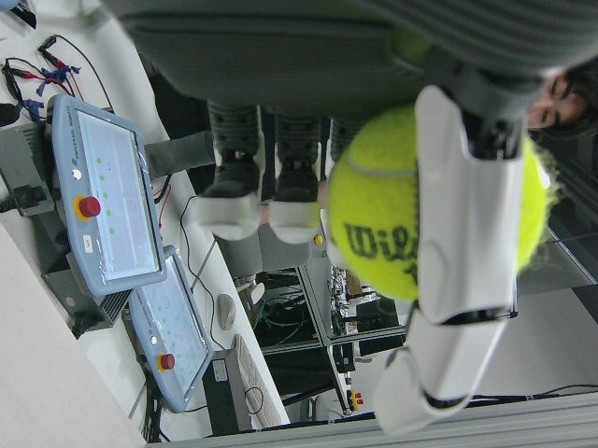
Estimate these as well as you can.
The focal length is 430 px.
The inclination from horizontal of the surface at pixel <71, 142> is 3 deg.
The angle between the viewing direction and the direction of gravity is 80 deg.
